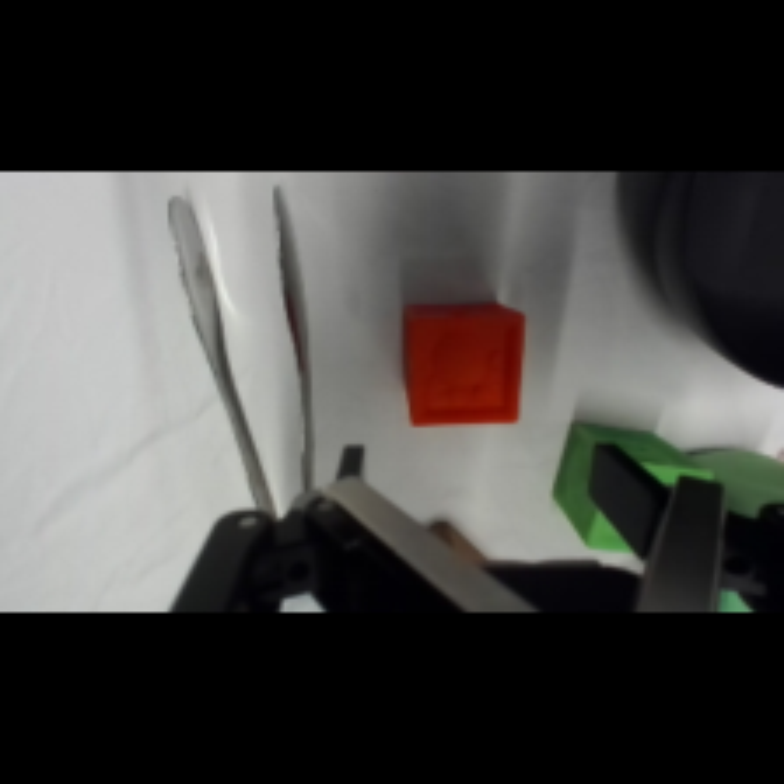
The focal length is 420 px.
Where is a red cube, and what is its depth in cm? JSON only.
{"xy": [463, 365], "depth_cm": 21.0}
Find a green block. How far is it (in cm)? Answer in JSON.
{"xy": [579, 484], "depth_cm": 25.6}
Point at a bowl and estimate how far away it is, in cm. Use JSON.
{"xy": [708, 253], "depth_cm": 24.2}
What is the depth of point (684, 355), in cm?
26.1
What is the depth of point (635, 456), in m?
0.236
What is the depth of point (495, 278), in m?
0.245
